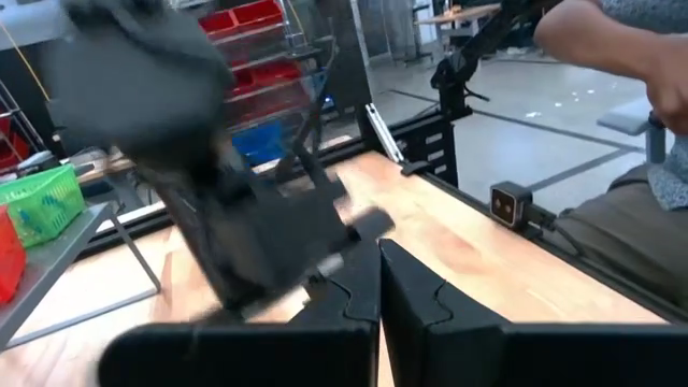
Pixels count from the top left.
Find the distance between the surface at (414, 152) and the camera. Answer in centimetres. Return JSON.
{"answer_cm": 84.8}
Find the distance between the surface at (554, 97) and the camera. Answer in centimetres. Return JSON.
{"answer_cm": 326.6}
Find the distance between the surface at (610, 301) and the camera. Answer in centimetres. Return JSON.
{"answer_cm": 32.3}
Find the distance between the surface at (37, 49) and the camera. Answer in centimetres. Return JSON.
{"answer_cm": 347.5}
